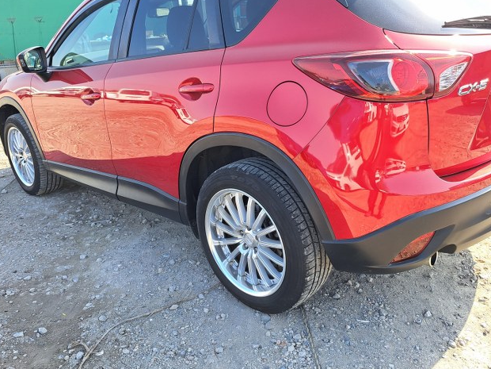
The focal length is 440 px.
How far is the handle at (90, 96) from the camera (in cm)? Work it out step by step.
Opposite edges: (80, 97), (101, 96)
Actual size ≈ 12.9 cm
Size in the image = √((101 - 80)² + (97 - 96)²) = 21 px
Depth = focal length × actual size / size in the image = 440 × 12.9 / 21 = 270.3 cm
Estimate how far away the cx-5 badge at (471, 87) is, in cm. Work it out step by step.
Opposite edges: (457, 92), (488, 83)
Actual size ≈ 11.8 cm
Size in the image = √((488 - 457)² + (92 - 83)²) = 32 px
Depth = focal length × actual size / size in the image = 440 × 11.8 / 32 = 162.2 cm
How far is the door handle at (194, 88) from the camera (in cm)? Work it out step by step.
Opposite edges: (178, 89), (214, 88)
Actual size ≈ 16.2 cm
Size in the image = √((214 - 178)² + (89 - 88)²) = 36 px
Depth = focal length × actual size / size in the image = 440 × 16.2 / 36 = 198.0 cm
